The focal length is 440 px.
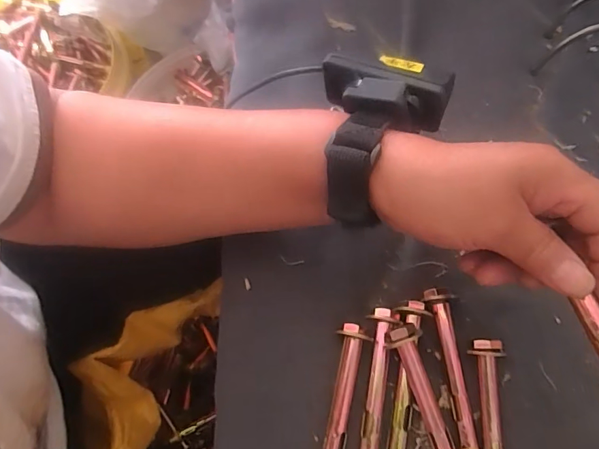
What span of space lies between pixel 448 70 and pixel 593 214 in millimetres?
217

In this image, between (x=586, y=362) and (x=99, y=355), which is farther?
(x=99, y=355)

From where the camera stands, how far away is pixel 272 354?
0.945ft

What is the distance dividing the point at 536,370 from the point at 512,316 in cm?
3.5

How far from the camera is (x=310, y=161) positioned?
0.726ft

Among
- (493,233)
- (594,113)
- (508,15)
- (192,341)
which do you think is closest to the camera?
(493,233)

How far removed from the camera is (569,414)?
0.247 m

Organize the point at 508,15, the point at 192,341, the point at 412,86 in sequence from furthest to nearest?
1. the point at 192,341
2. the point at 508,15
3. the point at 412,86

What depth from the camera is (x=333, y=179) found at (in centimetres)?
21.1

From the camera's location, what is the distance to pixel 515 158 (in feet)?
0.632

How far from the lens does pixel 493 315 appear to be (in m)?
0.272

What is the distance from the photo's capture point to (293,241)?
30.0 centimetres

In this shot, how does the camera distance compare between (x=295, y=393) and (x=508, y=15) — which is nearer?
(x=295, y=393)

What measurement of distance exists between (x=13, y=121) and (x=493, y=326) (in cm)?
30.0

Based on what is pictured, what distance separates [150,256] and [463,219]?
1.192 feet

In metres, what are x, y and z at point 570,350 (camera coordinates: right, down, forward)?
(0.170, 0.079, 0.259)

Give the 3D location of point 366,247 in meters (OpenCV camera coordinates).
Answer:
(0.047, 0.016, 0.300)

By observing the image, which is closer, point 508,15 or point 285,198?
point 285,198

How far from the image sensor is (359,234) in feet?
0.986

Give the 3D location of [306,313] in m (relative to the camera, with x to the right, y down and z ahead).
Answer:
(0.006, 0.059, 0.292)

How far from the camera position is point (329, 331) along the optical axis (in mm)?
288

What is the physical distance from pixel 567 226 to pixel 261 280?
0.187 metres
